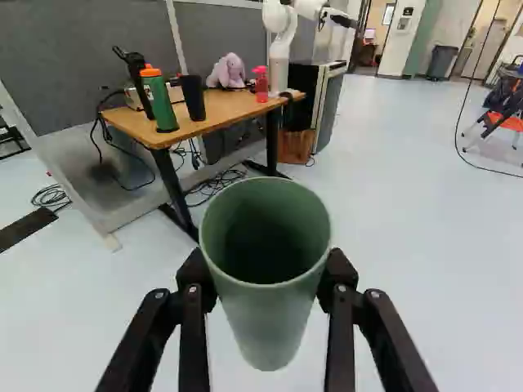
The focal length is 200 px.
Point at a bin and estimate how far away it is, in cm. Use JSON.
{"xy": [441, 61], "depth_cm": 572.2}
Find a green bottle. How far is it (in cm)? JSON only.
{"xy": [158, 102], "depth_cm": 71.0}
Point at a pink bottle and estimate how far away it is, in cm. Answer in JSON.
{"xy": [261, 86], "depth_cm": 106.1}
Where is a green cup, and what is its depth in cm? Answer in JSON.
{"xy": [265, 331], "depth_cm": 12.1}
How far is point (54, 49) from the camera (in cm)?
77.6
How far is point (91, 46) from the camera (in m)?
0.862
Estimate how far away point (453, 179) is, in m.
1.772
